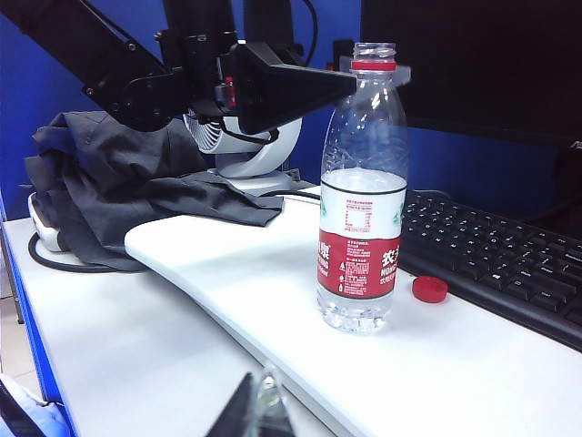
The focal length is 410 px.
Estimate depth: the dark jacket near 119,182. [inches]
22.8

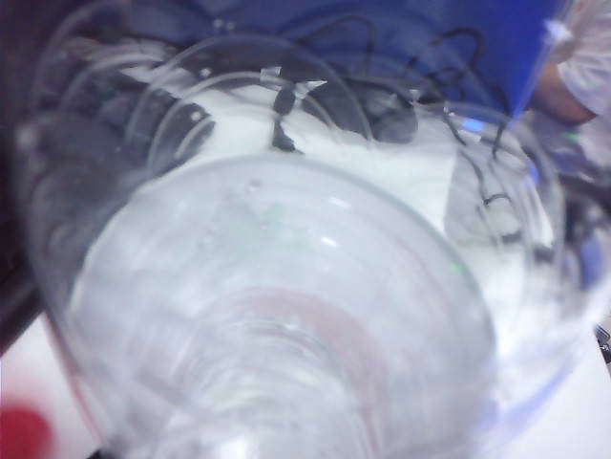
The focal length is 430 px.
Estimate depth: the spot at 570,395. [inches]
10.7

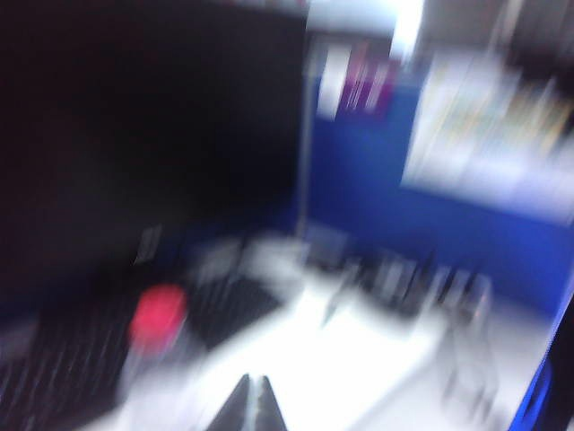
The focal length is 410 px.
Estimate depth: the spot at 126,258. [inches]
23.0

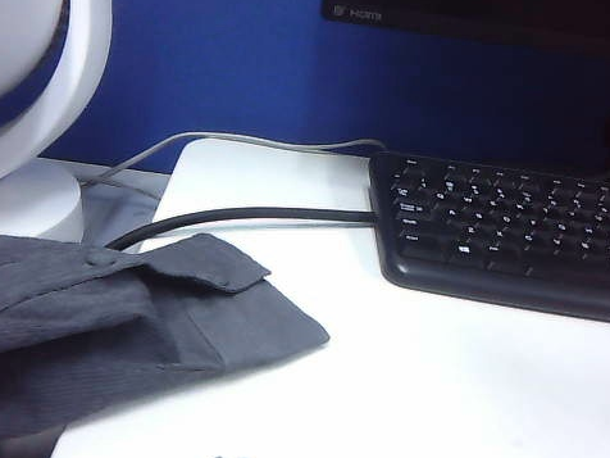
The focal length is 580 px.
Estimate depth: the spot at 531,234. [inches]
15.4

